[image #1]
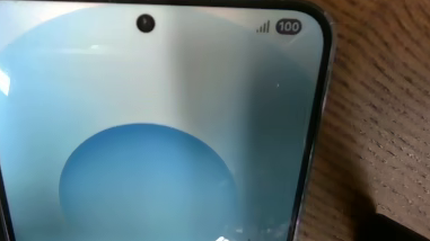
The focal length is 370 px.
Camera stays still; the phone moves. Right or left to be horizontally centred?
right
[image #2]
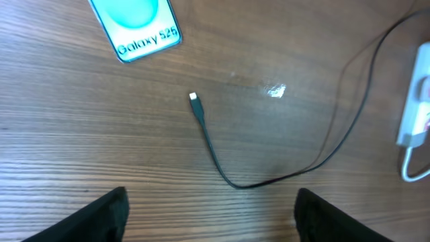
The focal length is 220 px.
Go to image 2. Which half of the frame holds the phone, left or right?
left
